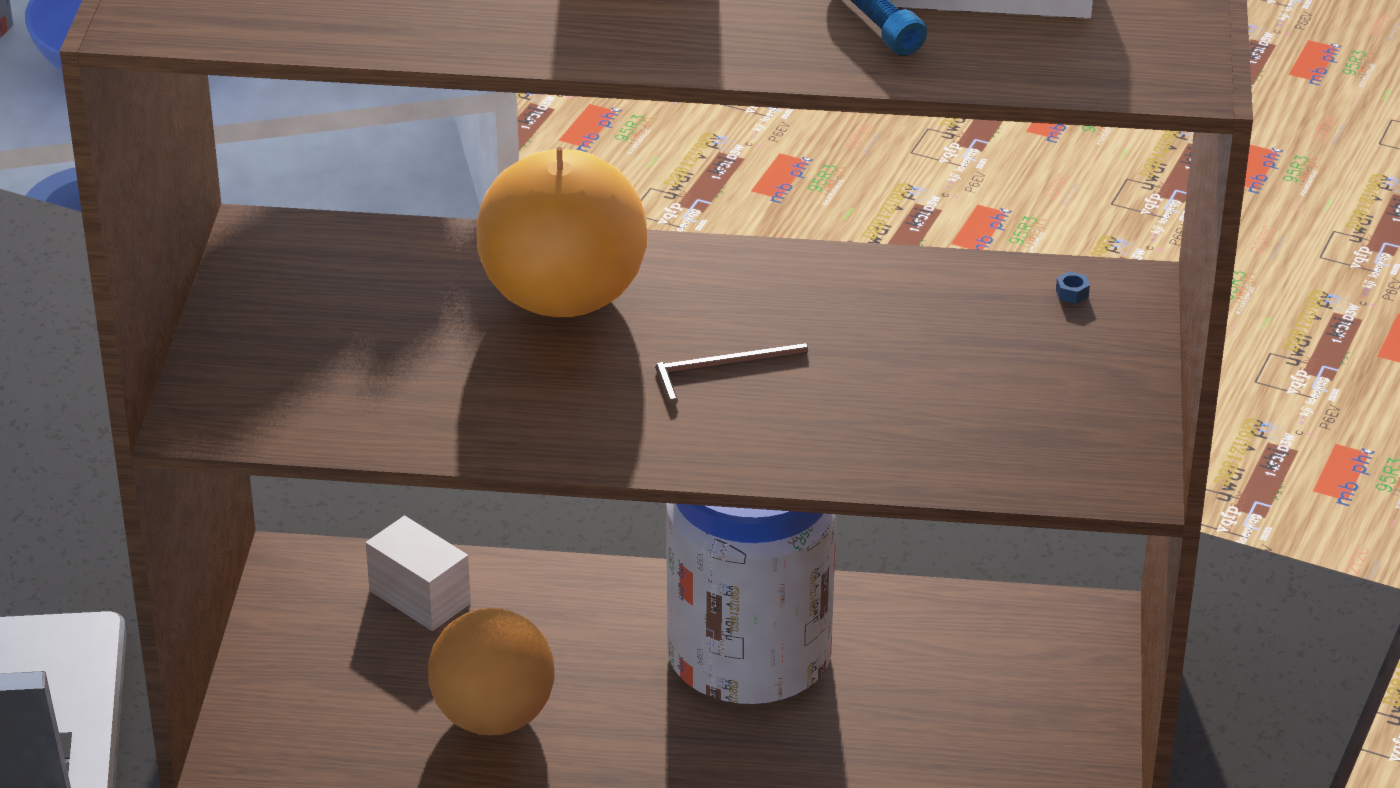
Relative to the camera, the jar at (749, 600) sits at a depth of 4.9ft.
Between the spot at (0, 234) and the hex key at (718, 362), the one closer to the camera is the hex key at (718, 362).
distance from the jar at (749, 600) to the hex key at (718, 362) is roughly 0.4ft
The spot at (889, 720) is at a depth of 5.0ft.
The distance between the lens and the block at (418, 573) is 5.1ft.
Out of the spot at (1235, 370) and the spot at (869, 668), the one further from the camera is the spot at (1235, 370).
